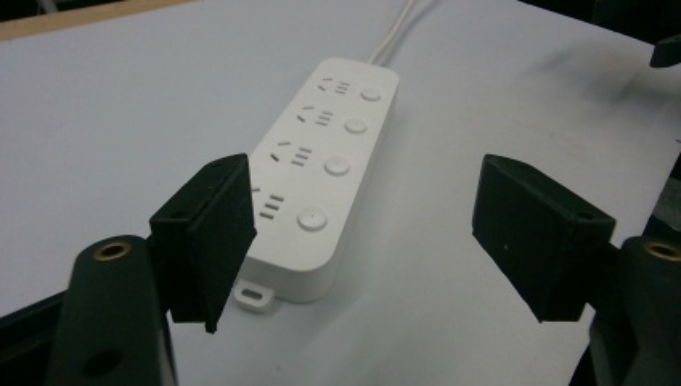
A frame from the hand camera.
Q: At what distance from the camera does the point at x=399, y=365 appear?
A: roughly 16.4 cm
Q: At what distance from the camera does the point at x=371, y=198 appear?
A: roughly 23.6 cm
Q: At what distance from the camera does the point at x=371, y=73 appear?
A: roughly 28.9 cm
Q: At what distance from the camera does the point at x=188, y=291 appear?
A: roughly 7.7 cm
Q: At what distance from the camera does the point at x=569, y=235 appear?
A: roughly 7.4 cm
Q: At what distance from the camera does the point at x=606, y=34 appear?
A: roughly 47.6 cm
